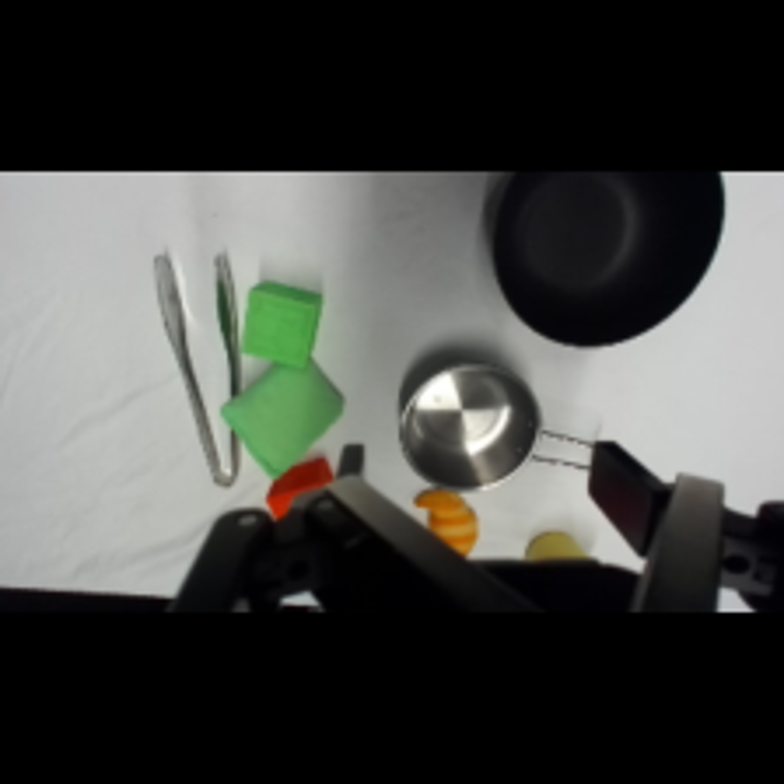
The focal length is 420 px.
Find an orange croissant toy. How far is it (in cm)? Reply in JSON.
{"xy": [453, 519], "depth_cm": 46.3}
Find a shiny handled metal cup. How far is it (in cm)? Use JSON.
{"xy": [470, 428], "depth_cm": 44.5}
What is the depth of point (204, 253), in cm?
38.0
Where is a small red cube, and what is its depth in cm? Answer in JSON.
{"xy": [316, 474], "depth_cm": 43.1}
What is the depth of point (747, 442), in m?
0.46
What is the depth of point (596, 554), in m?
0.51
